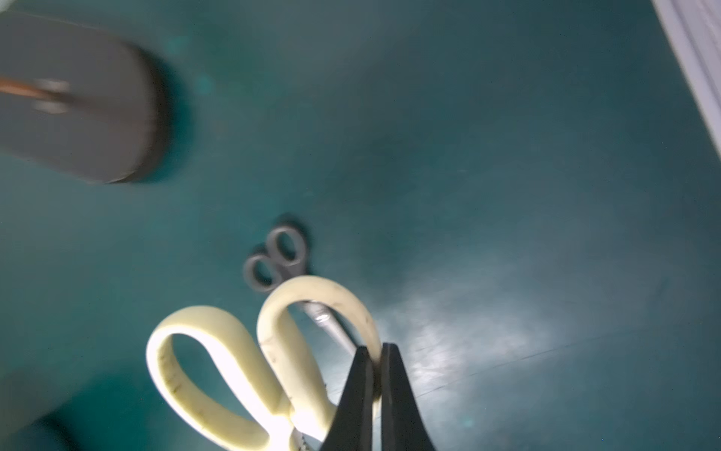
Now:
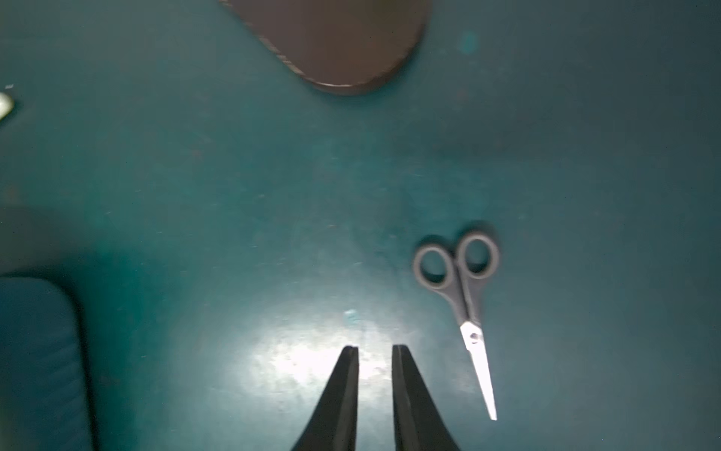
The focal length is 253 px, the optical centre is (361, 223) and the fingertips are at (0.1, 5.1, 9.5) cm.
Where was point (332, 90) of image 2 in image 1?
[127, 180]
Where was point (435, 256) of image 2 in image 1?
[260, 263]
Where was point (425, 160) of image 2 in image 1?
[222, 192]
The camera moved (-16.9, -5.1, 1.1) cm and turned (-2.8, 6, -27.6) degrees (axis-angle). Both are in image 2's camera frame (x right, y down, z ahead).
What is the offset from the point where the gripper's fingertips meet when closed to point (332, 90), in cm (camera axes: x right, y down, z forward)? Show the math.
Match in image 1: (127, 180)
Lens distortion: small
With the camera's turn undone = (127, 180) rotated by (2.8, -6, 27.6) degrees = (126, 38)
Shift in x = 126 - 332 = -206 px
Pixels from centre = 126 - 361 = -235 px
Depth = (focal length * move right - pixels from centre * move ahead) / shift = (253 * (-16.9) - (-235) * 1.1) / (-206) = (-4275.7 - (-258.5)) / (-206) = -4017.2 / (-206) = 19.5 cm
Right of the camera ≈ -2.2 cm
Down from the camera ≈ -9.6 cm
Offset = (right, down, depth) - fingertips = (-2.2, -9.6, 19.5) - (0.1, 5.1, 9.5) = (-2.3, -14.7, 10.0) cm
Between the fingers? no
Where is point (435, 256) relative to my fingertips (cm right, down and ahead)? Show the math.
Match in image 1: (260, 263)
Lens distortion: small
With the camera's turn undone = (260, 263) rotated by (2.8, -6, 27.6) degrees = (224, 192)
Shift in x = 224 - 435 = -211 px
Pixels from centre = 224 - 361 = -137 px
Depth = (focal length * move right - pixels from centre * move ahead) / shift = (253 * (-16.9) - (-137) * 1.1) / (-211) = (-4275.7 - (-150.7)) / (-211) = -4125 / (-211) = 19.5 cm
Right of the camera ≈ 5.7 cm
Down from the camera ≈ 2.3 cm
Offset = (right, down, depth) - fingertips = (5.7, 2.3, 19.5) - (0.1, 5.1, 9.5) = (5.6, -2.8, 10.0) cm
Between the fingers? no
